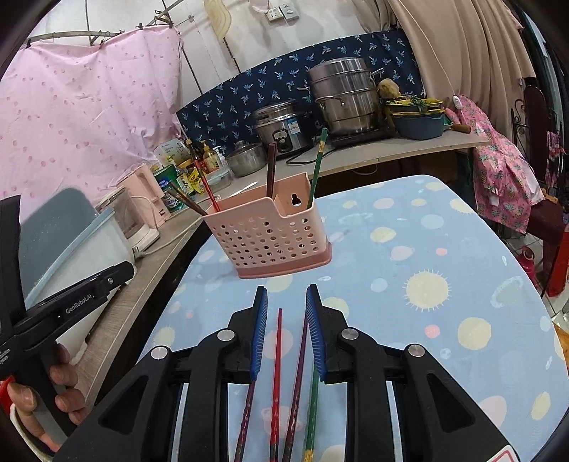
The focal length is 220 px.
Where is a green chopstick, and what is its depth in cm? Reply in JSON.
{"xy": [324, 130], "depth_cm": 30.0}
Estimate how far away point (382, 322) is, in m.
0.240
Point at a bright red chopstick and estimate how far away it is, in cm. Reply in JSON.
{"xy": [275, 420], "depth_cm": 18.0}
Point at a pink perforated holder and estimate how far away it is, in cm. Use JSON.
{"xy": [267, 238], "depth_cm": 35.2}
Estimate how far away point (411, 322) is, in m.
0.222
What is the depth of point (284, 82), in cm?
96.5
